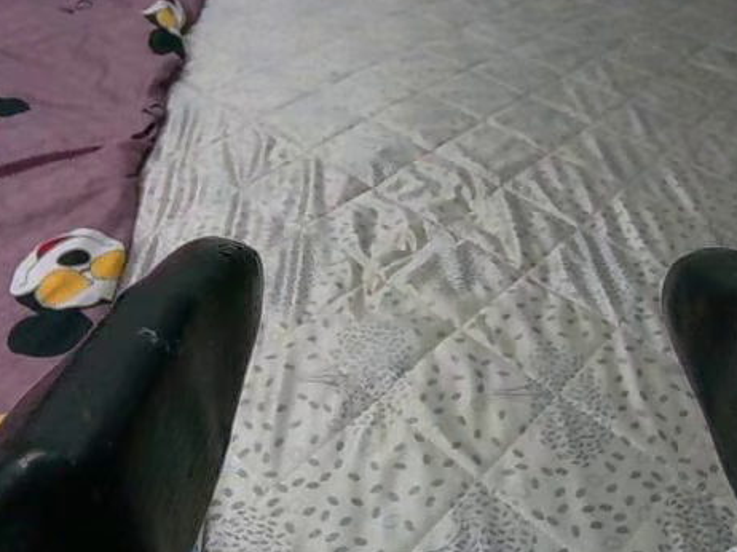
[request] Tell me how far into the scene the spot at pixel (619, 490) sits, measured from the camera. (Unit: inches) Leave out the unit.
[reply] 17.4
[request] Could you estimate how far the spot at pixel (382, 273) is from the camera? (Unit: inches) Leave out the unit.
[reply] 23.2
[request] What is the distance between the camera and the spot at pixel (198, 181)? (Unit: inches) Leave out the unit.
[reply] 27.0
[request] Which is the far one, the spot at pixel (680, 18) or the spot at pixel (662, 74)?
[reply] spot at pixel (680, 18)
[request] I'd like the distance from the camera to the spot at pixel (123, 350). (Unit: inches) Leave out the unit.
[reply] 2.7
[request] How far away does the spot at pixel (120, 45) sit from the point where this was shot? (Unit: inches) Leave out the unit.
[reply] 32.6
